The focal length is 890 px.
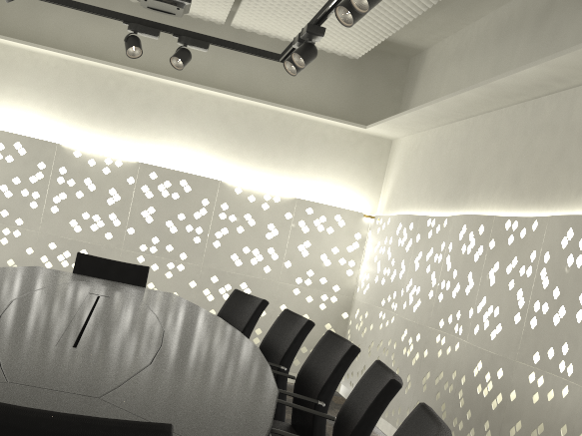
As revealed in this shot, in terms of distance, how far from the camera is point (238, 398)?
2.09 meters

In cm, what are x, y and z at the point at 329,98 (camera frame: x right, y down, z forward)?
(30, -92, 688)

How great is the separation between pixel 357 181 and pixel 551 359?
3.50 m

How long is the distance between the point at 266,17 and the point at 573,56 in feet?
9.31

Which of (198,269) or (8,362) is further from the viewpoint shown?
(198,269)

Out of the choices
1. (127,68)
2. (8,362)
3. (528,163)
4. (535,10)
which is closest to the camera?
(8,362)

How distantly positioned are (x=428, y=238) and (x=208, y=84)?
2269mm

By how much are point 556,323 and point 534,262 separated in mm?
314

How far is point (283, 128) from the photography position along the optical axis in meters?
6.82

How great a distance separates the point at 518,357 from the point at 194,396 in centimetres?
220

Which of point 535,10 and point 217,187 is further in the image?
point 217,187

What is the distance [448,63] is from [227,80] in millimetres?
1705

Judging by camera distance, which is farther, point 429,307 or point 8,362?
point 429,307

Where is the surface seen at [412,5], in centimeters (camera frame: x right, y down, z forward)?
(68, -118, 501)

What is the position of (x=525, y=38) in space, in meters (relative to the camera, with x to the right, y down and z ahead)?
(1.25, -0.95, 4.78)

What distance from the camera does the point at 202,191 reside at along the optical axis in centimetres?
657

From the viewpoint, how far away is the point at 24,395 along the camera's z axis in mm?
1658

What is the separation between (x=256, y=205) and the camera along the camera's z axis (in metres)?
6.66

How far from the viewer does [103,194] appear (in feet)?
21.2

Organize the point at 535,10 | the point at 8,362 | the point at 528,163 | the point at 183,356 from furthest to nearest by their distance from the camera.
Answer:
1. the point at 535,10
2. the point at 528,163
3. the point at 183,356
4. the point at 8,362

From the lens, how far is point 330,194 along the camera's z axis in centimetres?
689

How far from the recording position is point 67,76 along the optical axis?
6.55m

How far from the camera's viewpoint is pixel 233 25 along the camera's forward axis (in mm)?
6413
